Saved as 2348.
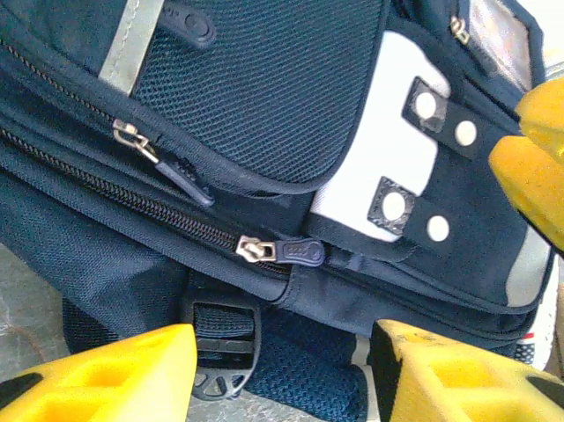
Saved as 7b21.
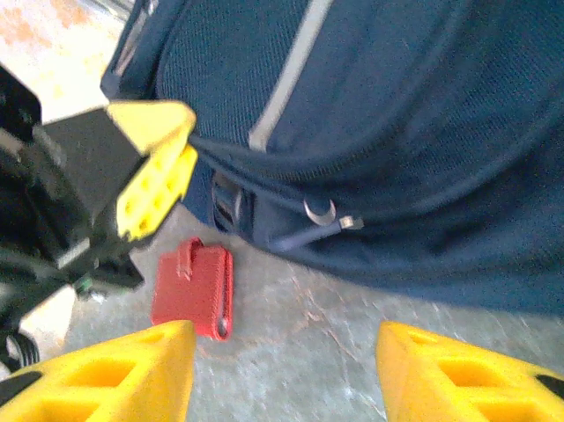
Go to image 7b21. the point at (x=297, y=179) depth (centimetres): 14.1
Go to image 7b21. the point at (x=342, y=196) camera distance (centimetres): 14.1
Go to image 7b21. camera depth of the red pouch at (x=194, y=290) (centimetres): 30.8
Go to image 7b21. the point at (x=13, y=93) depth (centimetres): 19.0
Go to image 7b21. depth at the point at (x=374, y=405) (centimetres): 19.6
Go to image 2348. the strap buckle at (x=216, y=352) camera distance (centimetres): 13.5
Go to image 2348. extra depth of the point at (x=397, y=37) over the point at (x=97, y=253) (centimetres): 6.2
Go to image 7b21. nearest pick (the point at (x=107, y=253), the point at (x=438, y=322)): point at (x=107, y=253)
